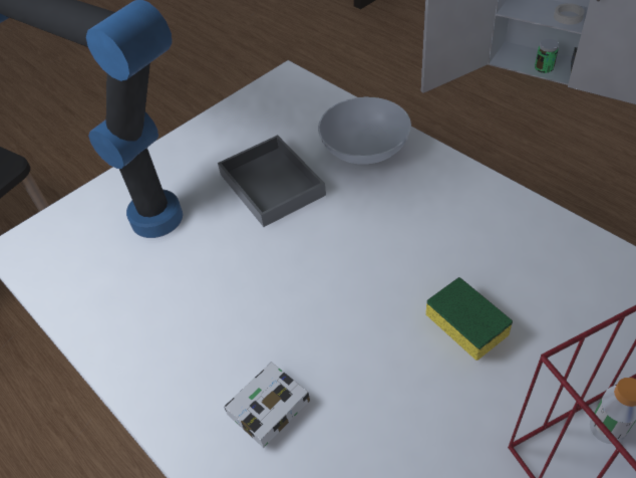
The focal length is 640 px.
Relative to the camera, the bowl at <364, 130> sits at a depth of 120.4 centimetres.
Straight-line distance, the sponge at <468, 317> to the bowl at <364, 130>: 47.0 centimetres.
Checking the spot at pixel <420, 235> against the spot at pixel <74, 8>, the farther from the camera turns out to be the spot at pixel <420, 235>.
